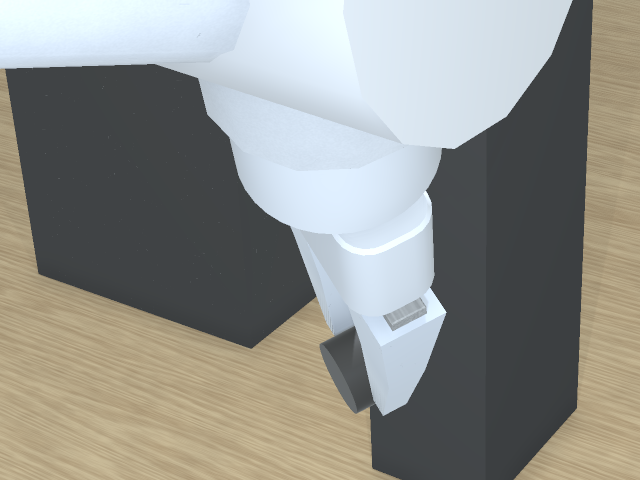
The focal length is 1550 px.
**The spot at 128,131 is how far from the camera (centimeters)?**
About 239.7 centimetres

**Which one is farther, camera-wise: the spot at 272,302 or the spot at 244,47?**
The spot at 272,302

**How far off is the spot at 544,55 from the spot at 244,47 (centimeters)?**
About 9.0 centimetres

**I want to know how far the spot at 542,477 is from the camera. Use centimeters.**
About 214.5 centimetres

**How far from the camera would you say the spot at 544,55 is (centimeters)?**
About 42.6 centimetres

